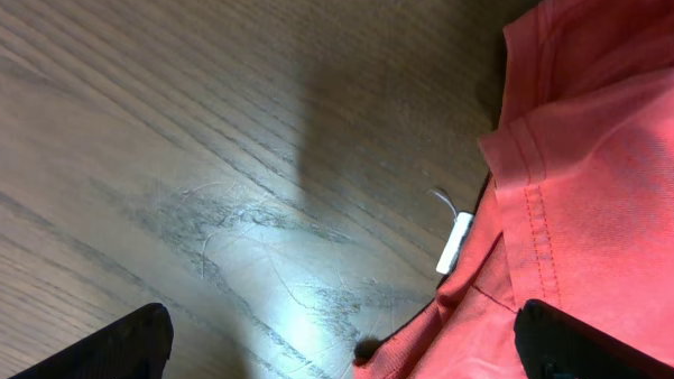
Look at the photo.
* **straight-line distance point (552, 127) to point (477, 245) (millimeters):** 64
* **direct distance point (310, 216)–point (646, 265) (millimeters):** 143
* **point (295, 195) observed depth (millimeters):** 173
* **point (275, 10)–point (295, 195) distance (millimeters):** 81
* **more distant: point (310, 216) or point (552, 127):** point (310, 216)
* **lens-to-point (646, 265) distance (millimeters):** 144
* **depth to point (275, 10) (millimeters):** 155
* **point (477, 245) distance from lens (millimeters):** 172
